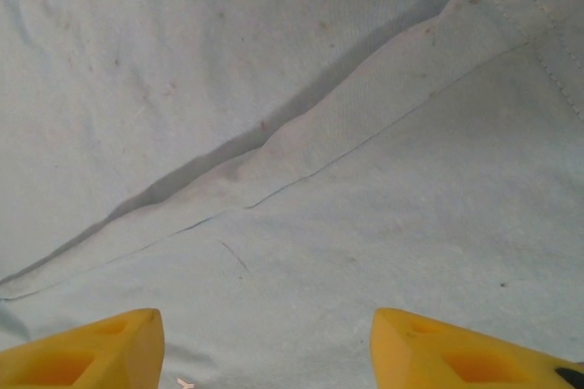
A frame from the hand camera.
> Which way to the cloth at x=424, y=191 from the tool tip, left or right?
Right.
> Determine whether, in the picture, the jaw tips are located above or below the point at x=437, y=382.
Above.
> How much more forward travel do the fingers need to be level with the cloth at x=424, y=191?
2.3 inches.
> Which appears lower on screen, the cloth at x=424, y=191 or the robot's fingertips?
The robot's fingertips.
